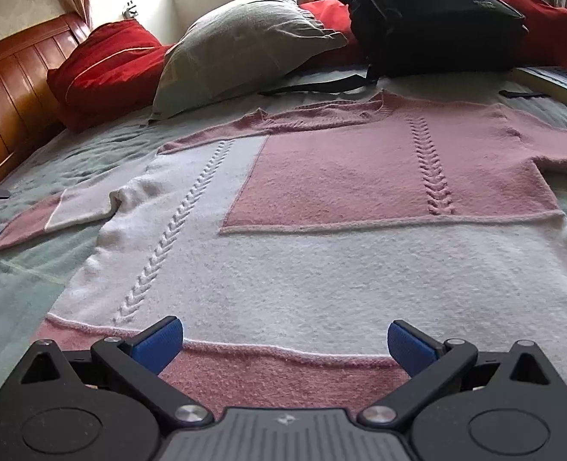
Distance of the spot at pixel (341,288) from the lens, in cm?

Depth: 19.2 centimetres.

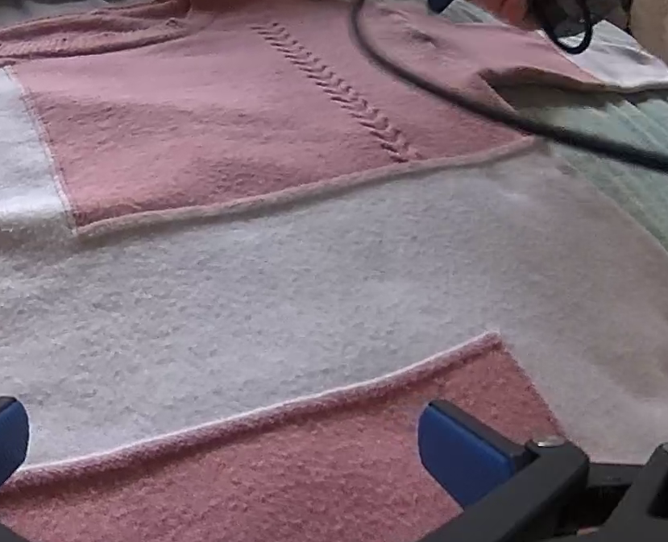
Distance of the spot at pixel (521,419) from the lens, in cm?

Depth: 21.3 centimetres.

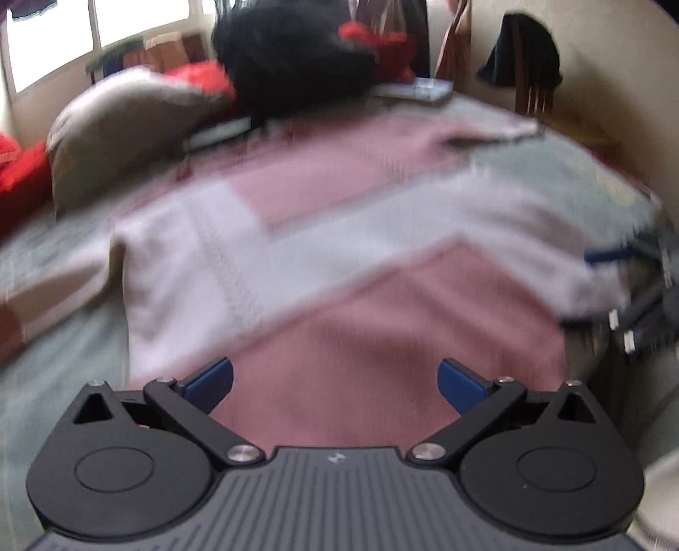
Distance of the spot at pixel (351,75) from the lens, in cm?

Depth: 63.6 centimetres.

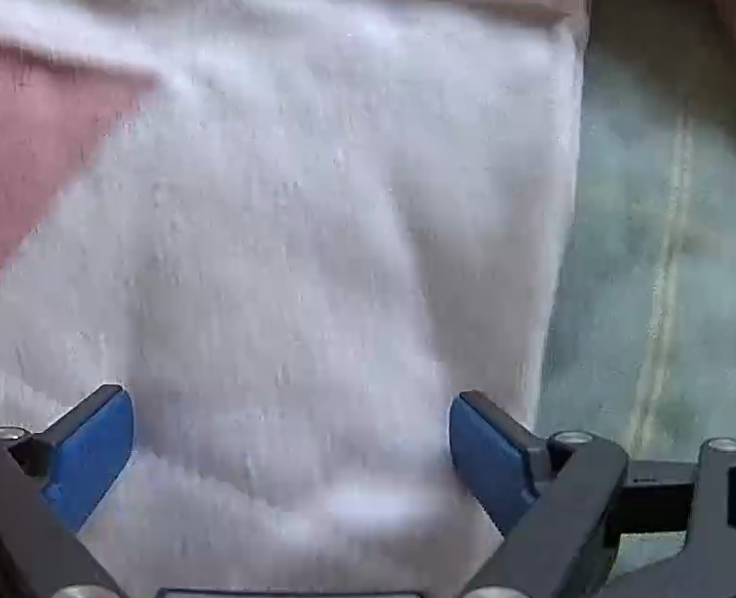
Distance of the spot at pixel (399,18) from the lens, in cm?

Depth: 26.5 centimetres.

